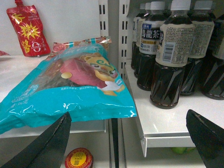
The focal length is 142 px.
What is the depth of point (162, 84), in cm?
29.1
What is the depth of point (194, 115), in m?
0.09
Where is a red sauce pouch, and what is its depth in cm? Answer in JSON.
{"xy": [28, 31], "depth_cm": 45.8}
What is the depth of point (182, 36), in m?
0.24
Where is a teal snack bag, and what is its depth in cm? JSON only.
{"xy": [67, 91], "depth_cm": 22.1}
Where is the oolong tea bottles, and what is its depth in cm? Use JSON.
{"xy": [171, 56], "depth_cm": 25.8}
